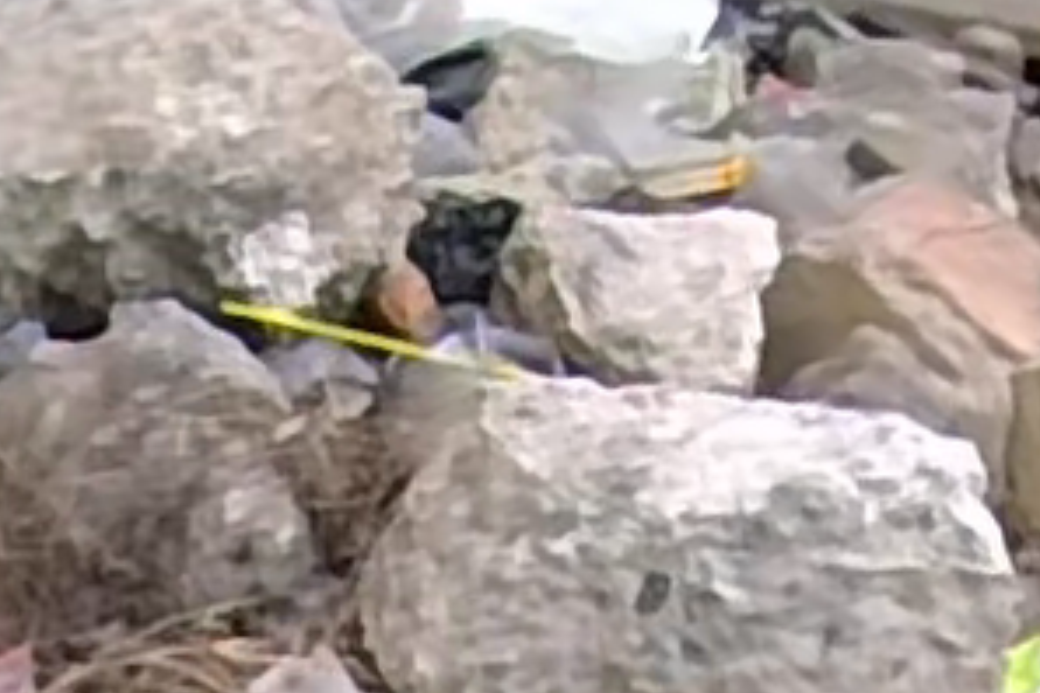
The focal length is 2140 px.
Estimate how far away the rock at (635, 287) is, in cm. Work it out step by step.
Endpoints: (491, 293), (764, 316)
Real size ≈ 18.3 cm
Size in the image = sqrt((764 - 491)^2 + (316 - 293)^2) = 274 px
Depth = focal length * real size / size in the image = 2140 * 18.3 / 274 = 142.9 cm
